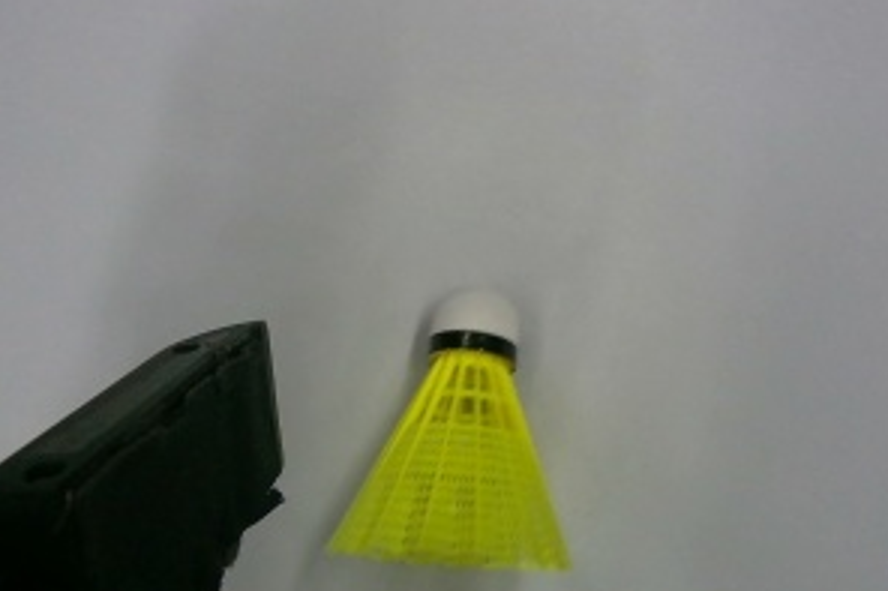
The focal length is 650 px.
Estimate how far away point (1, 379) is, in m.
0.19
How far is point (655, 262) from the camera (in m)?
0.22
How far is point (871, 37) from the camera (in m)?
0.23
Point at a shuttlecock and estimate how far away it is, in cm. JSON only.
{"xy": [451, 508], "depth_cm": 15.9}
